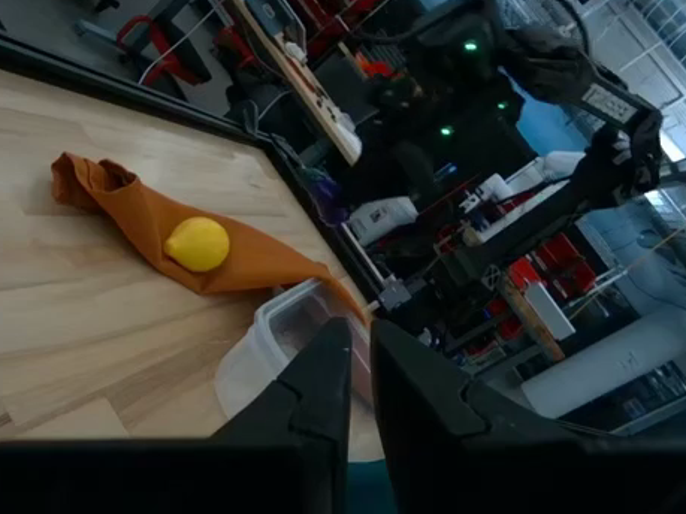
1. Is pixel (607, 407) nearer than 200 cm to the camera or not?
No.
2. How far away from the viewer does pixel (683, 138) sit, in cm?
366.6 cm.
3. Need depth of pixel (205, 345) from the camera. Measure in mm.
353 mm.
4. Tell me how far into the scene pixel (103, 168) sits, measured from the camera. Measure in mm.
324 mm.
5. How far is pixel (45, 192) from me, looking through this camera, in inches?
12.1 in.
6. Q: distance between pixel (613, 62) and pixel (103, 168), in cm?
440.1 cm.
